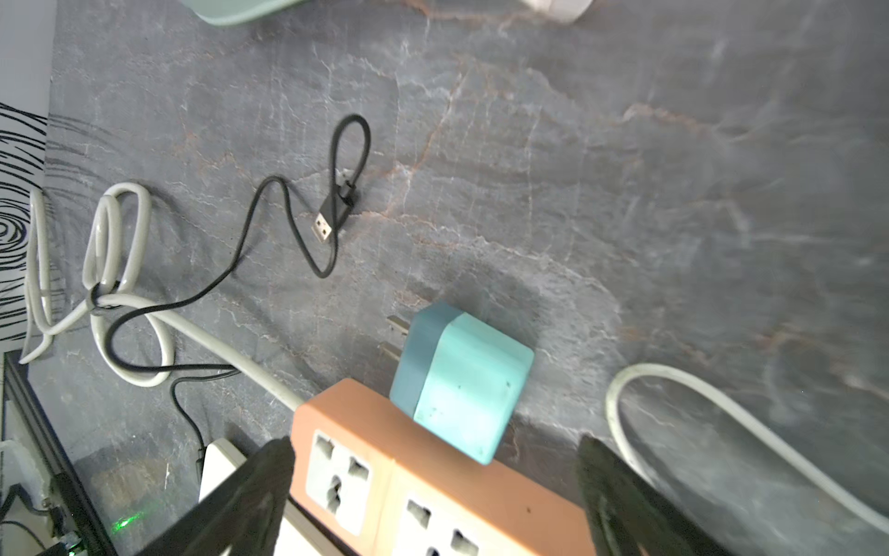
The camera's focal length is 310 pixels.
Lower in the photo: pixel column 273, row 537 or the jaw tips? pixel column 273, row 537
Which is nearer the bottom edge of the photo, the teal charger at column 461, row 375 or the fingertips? the fingertips
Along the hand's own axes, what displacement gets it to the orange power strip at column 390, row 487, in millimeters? left 19 mm, down 38 mm and forward 14 mm
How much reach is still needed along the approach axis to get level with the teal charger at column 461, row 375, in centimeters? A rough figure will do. 2 cm
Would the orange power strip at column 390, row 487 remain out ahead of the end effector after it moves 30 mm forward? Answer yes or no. no
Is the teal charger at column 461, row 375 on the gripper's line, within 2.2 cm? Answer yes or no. yes
